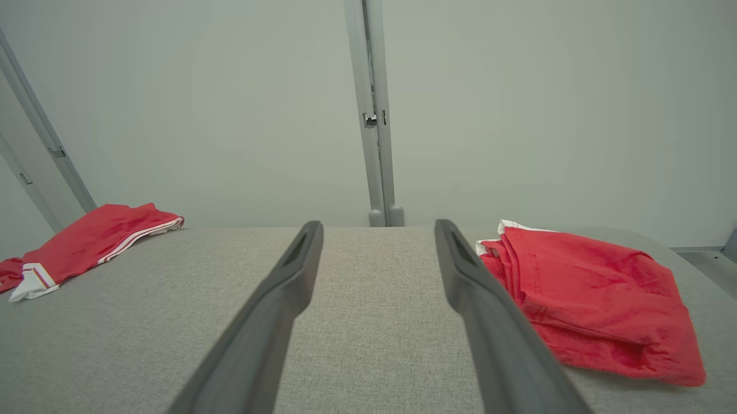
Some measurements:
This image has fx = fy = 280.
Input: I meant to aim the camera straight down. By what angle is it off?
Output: 63 degrees.
